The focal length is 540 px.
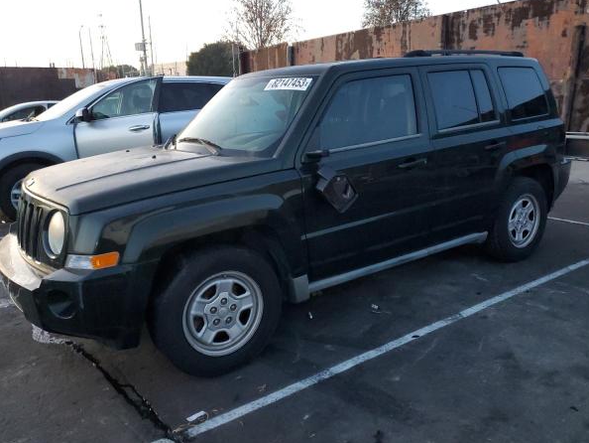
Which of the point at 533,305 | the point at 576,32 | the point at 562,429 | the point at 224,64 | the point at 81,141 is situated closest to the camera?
the point at 562,429

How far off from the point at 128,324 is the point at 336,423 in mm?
1244

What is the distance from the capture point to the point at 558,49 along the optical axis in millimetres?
10816

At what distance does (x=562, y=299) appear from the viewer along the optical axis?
4.24m

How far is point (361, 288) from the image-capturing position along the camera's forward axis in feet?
15.0

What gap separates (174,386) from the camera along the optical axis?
323cm

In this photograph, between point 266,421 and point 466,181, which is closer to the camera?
point 266,421

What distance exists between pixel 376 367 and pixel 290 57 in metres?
16.0

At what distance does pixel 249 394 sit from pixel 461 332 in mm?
1579

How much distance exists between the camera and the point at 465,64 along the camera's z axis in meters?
4.48

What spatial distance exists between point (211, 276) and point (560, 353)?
89.2 inches

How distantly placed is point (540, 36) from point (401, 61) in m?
8.63

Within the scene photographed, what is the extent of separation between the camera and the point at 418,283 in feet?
15.3

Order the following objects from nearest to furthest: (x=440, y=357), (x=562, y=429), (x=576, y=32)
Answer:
(x=562, y=429) < (x=440, y=357) < (x=576, y=32)

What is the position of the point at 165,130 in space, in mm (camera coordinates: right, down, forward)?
(-1751, -1228, 7294)

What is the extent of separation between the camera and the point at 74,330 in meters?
2.91

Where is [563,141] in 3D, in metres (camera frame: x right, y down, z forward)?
(2.61, -0.77, 5.19)

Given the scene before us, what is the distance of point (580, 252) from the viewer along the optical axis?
5.34m

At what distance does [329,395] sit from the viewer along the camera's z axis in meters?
3.07

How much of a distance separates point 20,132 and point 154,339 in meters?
4.93

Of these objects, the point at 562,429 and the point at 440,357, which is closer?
the point at 562,429

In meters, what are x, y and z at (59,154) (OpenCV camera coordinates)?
(-3.00, -0.86, 6.92)
